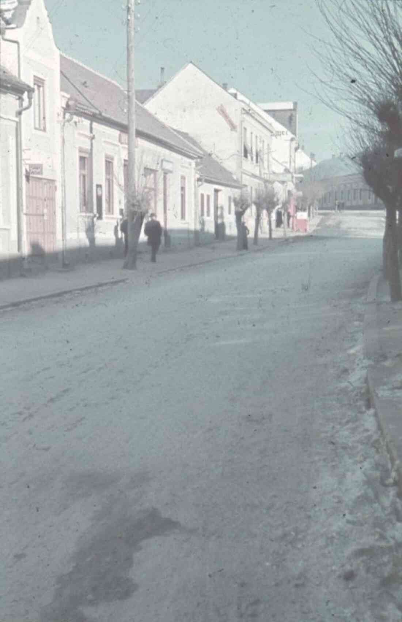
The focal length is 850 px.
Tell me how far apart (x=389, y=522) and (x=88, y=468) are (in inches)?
73.9

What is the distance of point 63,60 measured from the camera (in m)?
30.1

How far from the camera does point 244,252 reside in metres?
36.9

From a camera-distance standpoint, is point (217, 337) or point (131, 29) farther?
point (131, 29)

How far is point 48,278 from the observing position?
20.6 meters

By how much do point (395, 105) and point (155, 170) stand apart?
24.0m

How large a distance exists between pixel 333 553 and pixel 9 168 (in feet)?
58.0

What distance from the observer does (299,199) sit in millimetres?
79812

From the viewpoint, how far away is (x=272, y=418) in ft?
21.6

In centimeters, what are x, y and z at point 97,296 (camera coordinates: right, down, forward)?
(-204, -29, 1681)

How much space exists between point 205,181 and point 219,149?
9039 mm

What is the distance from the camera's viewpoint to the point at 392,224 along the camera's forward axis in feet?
46.3

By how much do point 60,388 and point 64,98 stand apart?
18196 mm

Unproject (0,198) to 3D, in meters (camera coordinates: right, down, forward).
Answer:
(-4.68, -2.63, 19.84)

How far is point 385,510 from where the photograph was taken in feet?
14.9

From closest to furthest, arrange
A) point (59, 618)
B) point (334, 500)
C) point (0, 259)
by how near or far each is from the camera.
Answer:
point (59, 618)
point (334, 500)
point (0, 259)

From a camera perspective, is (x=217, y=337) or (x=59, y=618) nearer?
(x=59, y=618)

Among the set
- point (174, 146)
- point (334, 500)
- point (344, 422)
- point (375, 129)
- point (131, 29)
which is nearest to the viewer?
point (334, 500)

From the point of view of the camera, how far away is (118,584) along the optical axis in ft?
12.1

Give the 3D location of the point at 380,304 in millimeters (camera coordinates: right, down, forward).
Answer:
(2811, -94, 13336)

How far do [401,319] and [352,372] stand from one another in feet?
11.5

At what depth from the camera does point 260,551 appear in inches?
158

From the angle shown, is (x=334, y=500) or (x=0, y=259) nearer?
(x=334, y=500)
